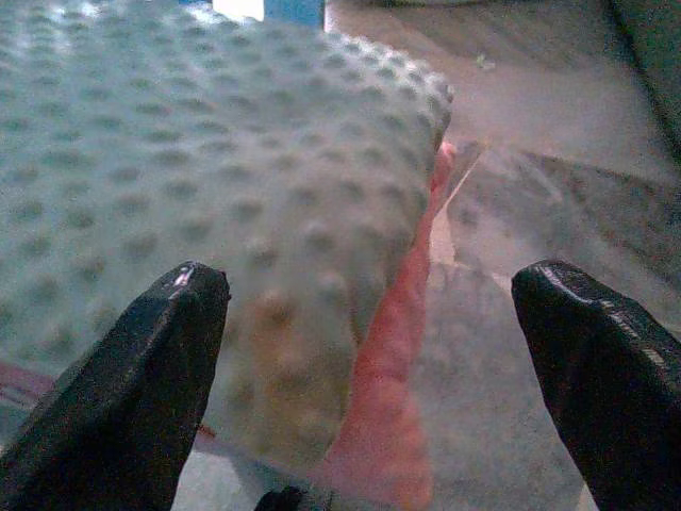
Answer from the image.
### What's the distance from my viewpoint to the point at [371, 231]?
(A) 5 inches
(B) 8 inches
(A)

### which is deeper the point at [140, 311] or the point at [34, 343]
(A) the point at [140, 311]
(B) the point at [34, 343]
(B)

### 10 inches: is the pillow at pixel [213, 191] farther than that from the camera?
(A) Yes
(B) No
(B)

